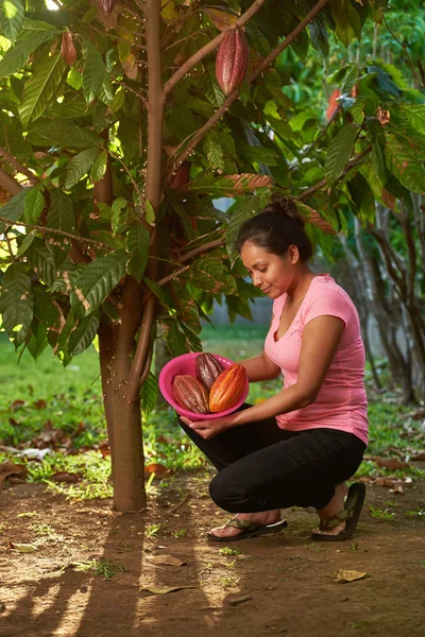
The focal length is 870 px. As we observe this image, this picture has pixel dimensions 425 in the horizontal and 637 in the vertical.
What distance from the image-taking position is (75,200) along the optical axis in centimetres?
316

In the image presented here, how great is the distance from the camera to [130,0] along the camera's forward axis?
2.80m

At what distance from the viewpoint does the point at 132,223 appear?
2820mm

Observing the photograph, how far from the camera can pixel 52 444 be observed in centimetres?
469

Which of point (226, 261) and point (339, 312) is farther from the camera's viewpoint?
point (226, 261)

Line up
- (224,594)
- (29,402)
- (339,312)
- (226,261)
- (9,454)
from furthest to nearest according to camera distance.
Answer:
1. (29,402)
2. (9,454)
3. (226,261)
4. (339,312)
5. (224,594)

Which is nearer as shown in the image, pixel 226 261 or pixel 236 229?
pixel 236 229

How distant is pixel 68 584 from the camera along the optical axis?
2277mm

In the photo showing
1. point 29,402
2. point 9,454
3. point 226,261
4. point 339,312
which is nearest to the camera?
point 339,312

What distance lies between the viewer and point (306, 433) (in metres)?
2.75

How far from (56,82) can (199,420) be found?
1.11 meters

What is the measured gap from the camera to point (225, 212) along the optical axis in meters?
3.25

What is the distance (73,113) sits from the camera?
2830 mm

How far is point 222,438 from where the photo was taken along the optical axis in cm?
285

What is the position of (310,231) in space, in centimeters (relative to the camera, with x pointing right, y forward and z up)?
(39, 342, 34)

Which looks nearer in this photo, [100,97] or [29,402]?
[100,97]

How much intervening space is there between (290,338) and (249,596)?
0.92 m

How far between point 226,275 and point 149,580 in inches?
42.4

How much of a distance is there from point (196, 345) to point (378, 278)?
3785 millimetres

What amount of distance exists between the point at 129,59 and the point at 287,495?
148 cm

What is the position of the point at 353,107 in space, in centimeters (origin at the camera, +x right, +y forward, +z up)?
(46, 282, 69)

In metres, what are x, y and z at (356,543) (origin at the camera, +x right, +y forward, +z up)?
(0.43, 2.60, -0.67)

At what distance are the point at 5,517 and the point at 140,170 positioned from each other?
52.0 inches
